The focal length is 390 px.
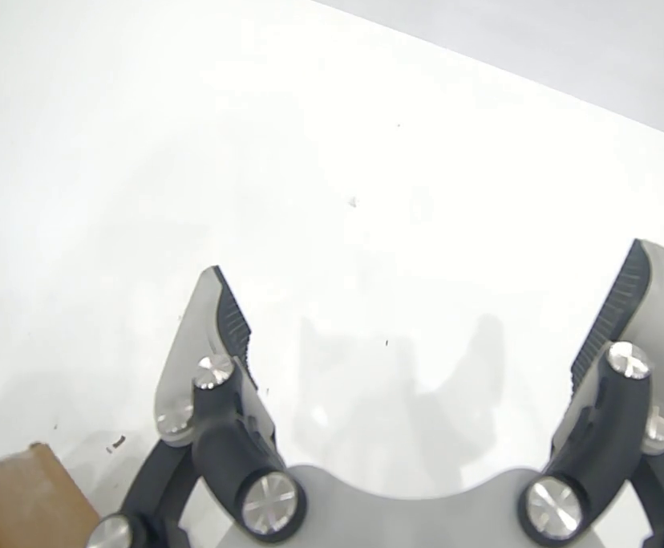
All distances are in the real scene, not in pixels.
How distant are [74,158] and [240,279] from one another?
186mm

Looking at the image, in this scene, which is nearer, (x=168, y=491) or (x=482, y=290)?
(x=168, y=491)

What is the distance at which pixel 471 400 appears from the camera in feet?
0.75

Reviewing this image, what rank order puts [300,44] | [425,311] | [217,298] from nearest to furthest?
[217,298], [425,311], [300,44]

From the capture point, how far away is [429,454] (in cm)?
22.2

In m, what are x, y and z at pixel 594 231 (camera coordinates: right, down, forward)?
(0.194, -0.030, 0.251)

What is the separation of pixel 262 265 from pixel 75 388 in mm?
137

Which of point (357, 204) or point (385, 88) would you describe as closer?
point (357, 204)

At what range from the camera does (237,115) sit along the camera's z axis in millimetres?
332

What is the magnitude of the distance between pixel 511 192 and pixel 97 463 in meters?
0.32

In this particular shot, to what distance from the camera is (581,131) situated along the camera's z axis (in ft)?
0.92

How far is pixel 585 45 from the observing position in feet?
3.69

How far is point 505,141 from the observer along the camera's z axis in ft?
0.94

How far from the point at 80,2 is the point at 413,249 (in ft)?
1.48

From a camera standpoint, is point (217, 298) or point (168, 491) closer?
point (168, 491)

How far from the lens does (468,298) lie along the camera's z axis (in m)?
0.25

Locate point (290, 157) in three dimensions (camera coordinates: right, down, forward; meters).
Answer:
(-0.029, -0.092, 0.309)

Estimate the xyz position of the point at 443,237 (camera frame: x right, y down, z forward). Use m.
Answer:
(0.083, -0.026, 0.267)

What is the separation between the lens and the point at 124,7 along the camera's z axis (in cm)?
40.5

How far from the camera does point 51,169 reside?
0.34 m

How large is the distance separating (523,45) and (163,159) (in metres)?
1.34

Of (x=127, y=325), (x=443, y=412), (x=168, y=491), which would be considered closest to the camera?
(x=168, y=491)

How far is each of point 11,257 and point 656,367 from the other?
0.39 m
